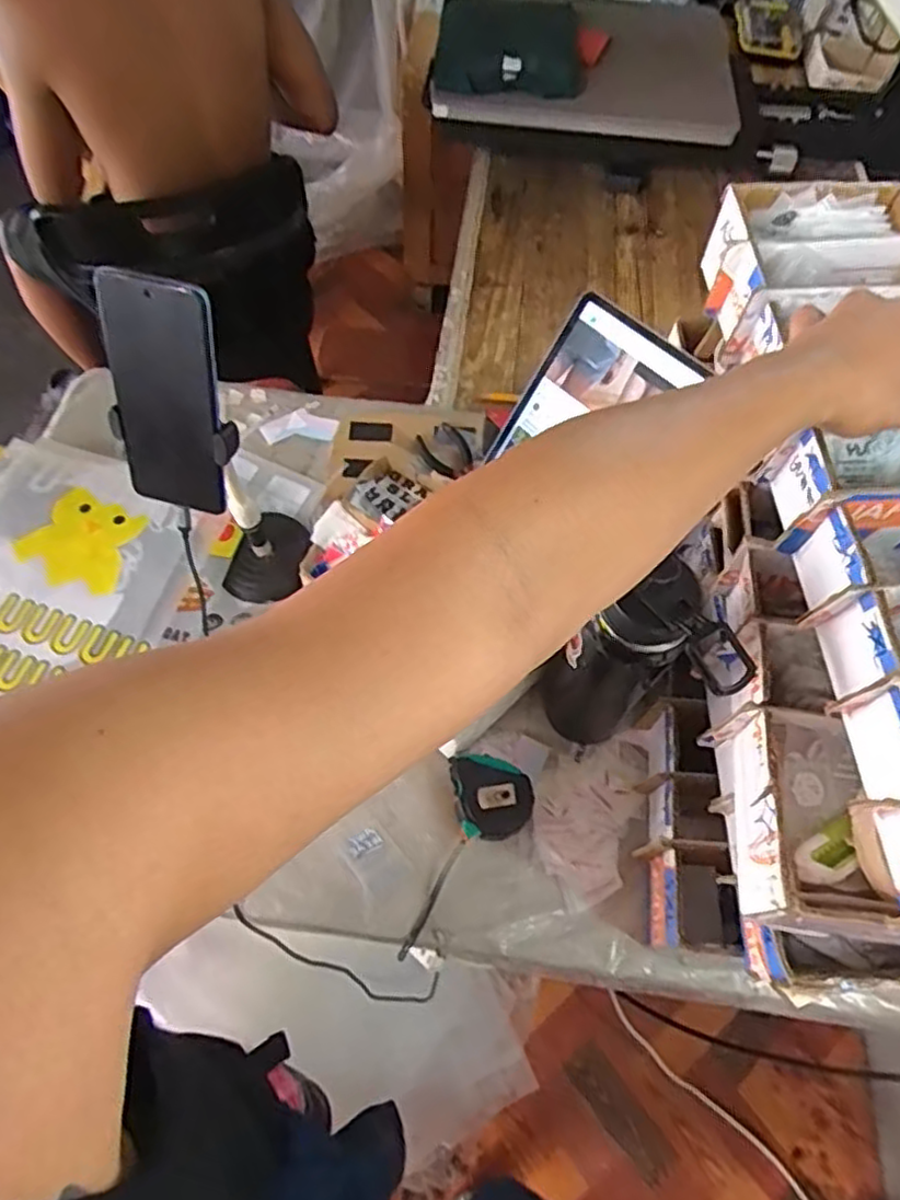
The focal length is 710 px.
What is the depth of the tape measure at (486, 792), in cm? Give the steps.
Edges: (490, 756), (490, 841)
Real size parallel to the image plane ≈ 7.8 cm
Apparent size = 841 - 756 = 85 px
Distance from the camera = focal length · real size / apparent size = 710 · 7.8 / 85 = 65.2 cm
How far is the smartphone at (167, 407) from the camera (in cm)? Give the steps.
Edges: (150, 277), (175, 506)
Real size parallel to the image plane ≈ 16.3 cm
Apparent size = √((175 - 150)² + (506 - 277)²) = 230 px
Distance from the camera = focal length · real size / apparent size = 710 · 16.3 / 230 = 50.3 cm
